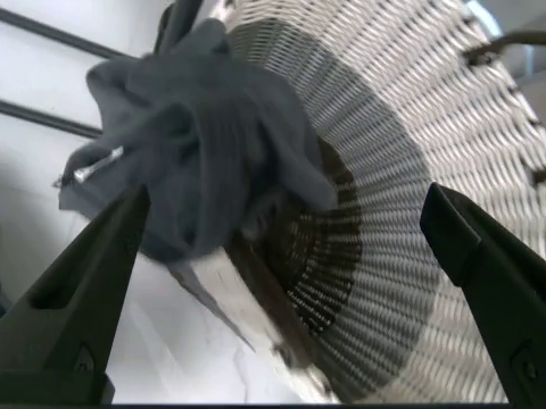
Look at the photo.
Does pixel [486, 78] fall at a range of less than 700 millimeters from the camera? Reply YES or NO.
YES
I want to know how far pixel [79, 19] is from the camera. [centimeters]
60 centimeters
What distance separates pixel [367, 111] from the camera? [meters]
0.49 meters
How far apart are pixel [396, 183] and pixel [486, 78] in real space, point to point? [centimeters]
20 centimeters
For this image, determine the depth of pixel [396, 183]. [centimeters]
53 centimeters
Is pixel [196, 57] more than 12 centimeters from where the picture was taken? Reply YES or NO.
YES
